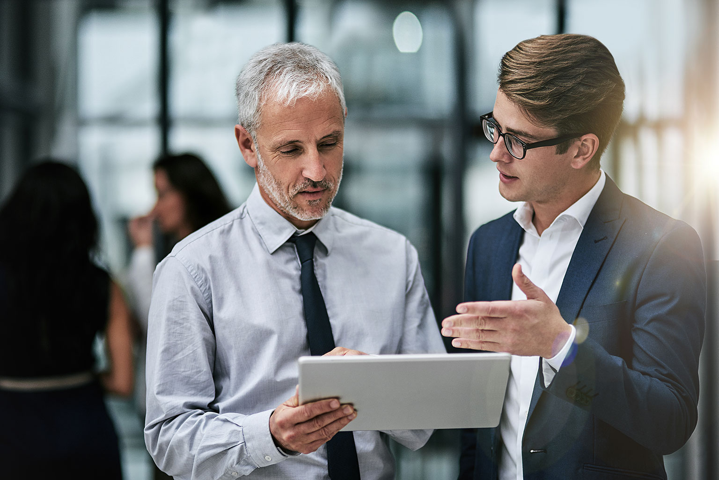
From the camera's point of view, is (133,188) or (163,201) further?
(133,188)

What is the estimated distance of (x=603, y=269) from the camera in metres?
1.46

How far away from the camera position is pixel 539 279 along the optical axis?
1.61 m

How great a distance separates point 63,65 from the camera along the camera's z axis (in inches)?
173

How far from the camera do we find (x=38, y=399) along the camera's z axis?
2.28 meters

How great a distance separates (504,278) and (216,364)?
32.1 inches

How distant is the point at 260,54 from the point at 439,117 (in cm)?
305

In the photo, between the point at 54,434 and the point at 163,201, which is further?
the point at 163,201

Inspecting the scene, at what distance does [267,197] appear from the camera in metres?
1.60

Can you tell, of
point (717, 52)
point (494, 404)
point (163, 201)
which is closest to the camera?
point (494, 404)

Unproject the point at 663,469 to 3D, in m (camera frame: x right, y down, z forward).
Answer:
(0.77, 0.58, 1.48)

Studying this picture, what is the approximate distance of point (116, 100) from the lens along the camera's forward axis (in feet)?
14.3

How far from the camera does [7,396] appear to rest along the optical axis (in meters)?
2.28

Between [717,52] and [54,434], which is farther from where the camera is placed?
[717,52]

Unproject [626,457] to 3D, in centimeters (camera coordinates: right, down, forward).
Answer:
(65, 53, 142)

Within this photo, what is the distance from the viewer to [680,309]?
1.34 meters

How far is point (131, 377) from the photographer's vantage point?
245 centimetres

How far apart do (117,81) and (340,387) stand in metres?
3.98

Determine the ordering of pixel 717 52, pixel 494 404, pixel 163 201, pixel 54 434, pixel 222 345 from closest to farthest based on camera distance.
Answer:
pixel 494 404
pixel 222 345
pixel 54 434
pixel 163 201
pixel 717 52

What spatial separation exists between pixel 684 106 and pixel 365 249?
3344mm

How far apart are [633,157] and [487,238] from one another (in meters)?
2.53

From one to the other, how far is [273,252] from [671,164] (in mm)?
3350

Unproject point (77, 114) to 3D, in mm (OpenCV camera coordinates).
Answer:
(-2118, -946, 4391)
